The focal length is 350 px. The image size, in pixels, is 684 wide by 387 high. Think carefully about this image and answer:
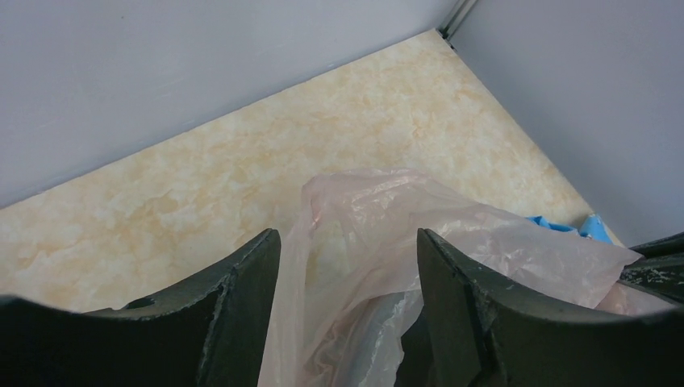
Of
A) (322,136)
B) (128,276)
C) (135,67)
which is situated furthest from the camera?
(322,136)

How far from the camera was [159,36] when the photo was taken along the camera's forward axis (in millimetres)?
336

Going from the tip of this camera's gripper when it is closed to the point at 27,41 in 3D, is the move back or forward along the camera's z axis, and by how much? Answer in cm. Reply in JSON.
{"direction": "forward", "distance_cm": 11.5}

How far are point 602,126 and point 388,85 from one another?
0.427m

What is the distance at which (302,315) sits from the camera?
1.410 feet

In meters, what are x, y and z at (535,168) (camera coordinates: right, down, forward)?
(0.369, -0.049, 0.683)

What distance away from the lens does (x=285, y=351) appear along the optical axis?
16.01 inches

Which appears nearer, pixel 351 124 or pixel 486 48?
pixel 351 124

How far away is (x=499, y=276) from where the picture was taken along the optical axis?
0.096 metres

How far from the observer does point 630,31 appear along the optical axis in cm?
57.4

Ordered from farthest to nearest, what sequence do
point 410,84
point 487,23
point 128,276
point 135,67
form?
point 487,23 > point 410,84 > point 128,276 > point 135,67

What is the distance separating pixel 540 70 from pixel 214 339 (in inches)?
31.70

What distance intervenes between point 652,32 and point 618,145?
203mm

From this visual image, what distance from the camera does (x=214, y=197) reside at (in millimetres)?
458

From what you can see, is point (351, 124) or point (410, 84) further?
point (410, 84)

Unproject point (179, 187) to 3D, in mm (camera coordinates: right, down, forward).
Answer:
(-217, -8, 448)

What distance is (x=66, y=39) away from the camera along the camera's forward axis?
0.282 m

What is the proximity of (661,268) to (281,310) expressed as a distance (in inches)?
14.23

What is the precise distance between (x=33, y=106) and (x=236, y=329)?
35.4cm

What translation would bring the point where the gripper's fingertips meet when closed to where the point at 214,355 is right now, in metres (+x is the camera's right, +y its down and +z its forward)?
(-0.030, 0.018, -0.070)

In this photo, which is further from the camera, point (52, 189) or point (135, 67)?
point (52, 189)

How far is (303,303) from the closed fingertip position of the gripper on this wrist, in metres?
0.316

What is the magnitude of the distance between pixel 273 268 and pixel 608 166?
0.795 metres

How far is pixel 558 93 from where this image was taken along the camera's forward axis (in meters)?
0.700

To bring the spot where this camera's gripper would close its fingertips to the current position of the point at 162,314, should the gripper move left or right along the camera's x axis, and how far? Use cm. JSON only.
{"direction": "left", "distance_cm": 3.1}

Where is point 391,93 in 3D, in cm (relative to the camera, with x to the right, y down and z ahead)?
(8.0, -18.4, 63.7)

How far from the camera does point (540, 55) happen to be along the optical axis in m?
0.691
